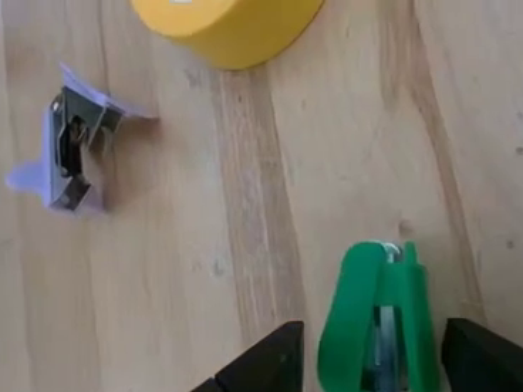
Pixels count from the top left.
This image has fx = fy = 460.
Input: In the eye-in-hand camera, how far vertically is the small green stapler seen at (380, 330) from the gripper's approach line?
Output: 0.6cm up.
